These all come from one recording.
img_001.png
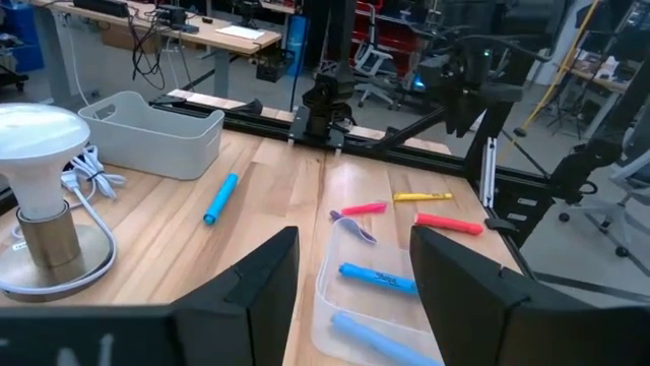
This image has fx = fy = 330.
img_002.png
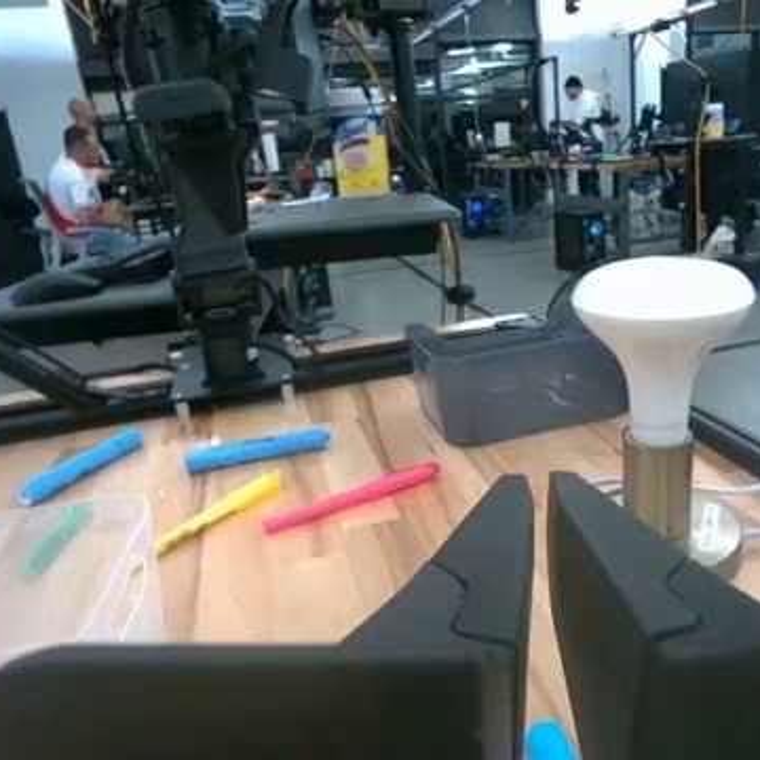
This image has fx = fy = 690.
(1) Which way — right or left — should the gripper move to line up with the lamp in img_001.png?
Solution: left
